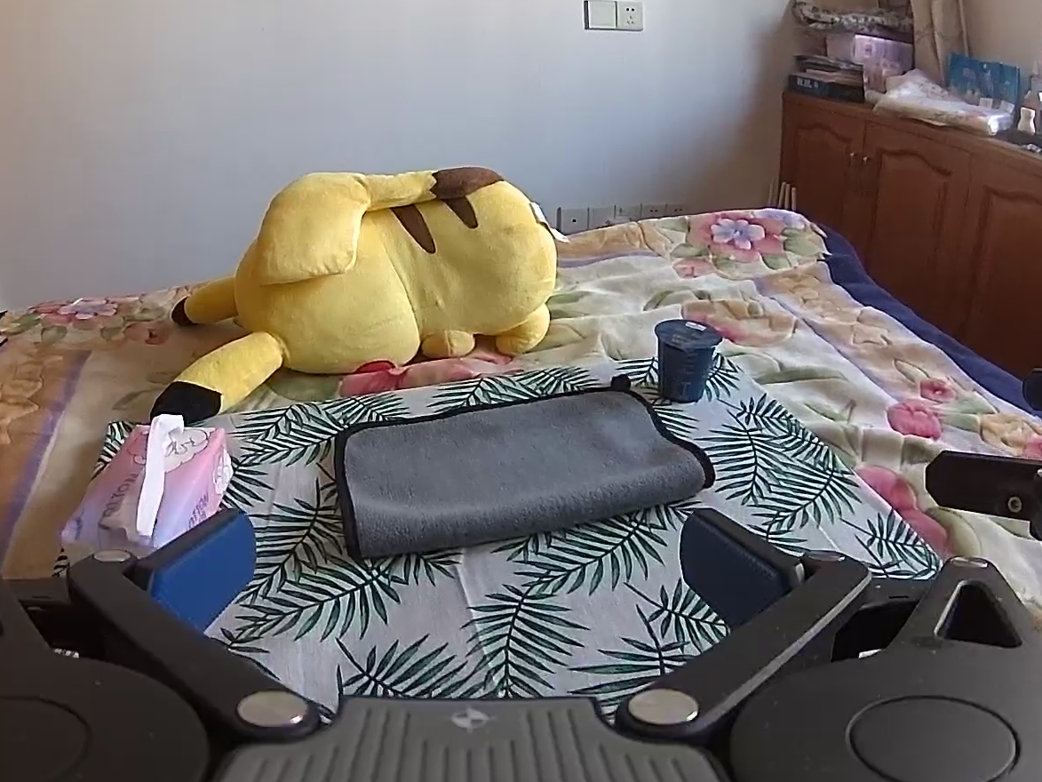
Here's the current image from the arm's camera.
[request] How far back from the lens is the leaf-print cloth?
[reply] 39.8 centimetres.
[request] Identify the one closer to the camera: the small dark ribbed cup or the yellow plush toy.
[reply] The small dark ribbed cup.
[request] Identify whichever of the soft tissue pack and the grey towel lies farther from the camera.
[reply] The grey towel.
